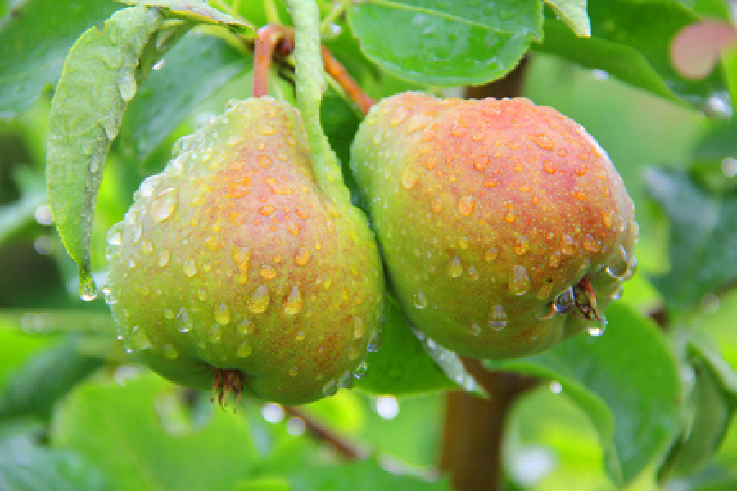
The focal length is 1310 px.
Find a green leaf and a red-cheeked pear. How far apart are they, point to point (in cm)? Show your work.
Green leaf: pixel (95, 118), depth ≈ 29.5 cm
Red-cheeked pear: pixel (246, 264), depth ≈ 29.4 cm
Gap across the image ≈ 4.7 cm
Depth gap = 29.5 - 29.4 = 0.1 cm
Straight-line distance = sqrt(gap across the image^2 + depth gap^2) = sqrt(4.7^2 + 0.1^2) = 4.7 cm
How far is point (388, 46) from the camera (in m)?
0.35
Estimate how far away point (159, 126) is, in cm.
38.5
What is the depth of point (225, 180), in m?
0.30
